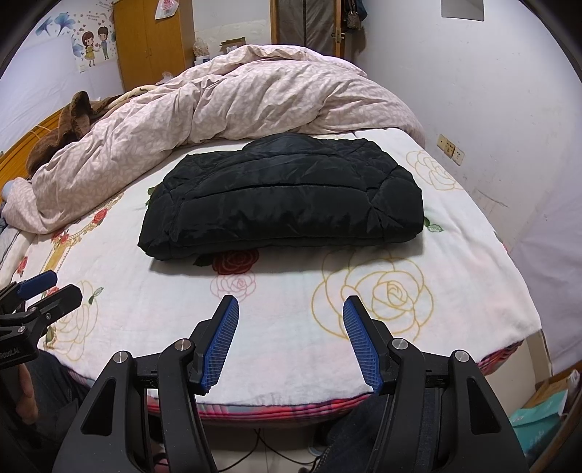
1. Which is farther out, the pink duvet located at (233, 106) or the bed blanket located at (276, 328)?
the pink duvet
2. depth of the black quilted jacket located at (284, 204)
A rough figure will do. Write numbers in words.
thirty centimetres
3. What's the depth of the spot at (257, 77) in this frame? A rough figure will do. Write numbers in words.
fifty-six centimetres
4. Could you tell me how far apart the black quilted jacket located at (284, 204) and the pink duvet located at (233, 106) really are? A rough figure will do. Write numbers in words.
forty-nine centimetres
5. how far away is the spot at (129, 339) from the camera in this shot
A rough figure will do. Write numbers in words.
twenty-eight centimetres
